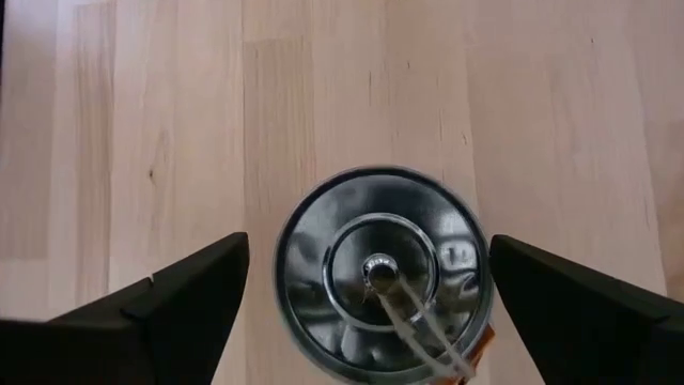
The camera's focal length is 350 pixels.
Input: Of the point at (457, 231) and the point at (652, 88), which one is farther from the camera?
Output: the point at (652, 88)
Input: From this vantage point, how far off is the point at (51, 41)?
Output: approximately 25.0 cm
Input: Need the closer of the point at (553, 158) and the point at (177, 96) to the camera.
Output: the point at (553, 158)
Input: Between the point at (197, 17) and the point at (468, 179), what's closest to the camera?
Output: the point at (468, 179)
Input: Give the 3D distance separating the point at (652, 88) and the point at (468, 179).
Output: approximately 11.3 cm
